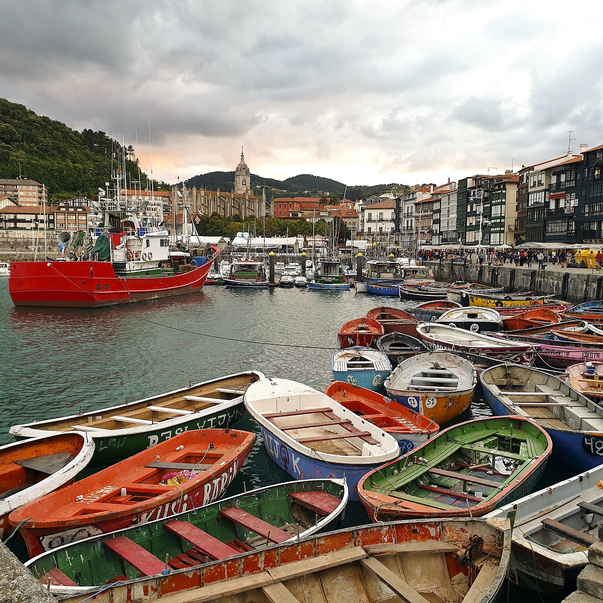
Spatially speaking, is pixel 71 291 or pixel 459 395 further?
pixel 71 291

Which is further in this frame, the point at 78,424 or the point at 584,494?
the point at 78,424

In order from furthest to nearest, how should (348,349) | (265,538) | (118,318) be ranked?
(118,318) > (348,349) > (265,538)

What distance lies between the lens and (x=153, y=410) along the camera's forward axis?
13.1m

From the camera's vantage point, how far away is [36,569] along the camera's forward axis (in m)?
6.43

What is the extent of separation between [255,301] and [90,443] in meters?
38.4

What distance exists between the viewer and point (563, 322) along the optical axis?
25000 mm

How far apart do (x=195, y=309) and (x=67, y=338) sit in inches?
530

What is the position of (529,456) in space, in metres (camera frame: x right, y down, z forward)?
(4.66, 3.18, 10.15)

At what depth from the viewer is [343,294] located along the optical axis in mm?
55844

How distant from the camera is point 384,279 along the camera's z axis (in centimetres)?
5881

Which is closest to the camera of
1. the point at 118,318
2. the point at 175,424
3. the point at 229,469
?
the point at 229,469

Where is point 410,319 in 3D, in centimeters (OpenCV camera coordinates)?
(604, 98, 2756)

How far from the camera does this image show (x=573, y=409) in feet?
42.3

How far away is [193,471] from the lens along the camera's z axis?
9.69m

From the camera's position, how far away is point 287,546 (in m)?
6.19

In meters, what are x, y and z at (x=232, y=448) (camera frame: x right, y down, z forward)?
(-1.51, 3.21, 10.84)

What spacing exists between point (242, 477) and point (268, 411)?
1.86 meters

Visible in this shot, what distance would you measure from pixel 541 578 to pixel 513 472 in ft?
10.6

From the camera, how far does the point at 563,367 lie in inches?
736

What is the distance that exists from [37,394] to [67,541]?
12.5m

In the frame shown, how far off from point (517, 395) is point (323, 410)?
5919 mm

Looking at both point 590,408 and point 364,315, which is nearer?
point 590,408
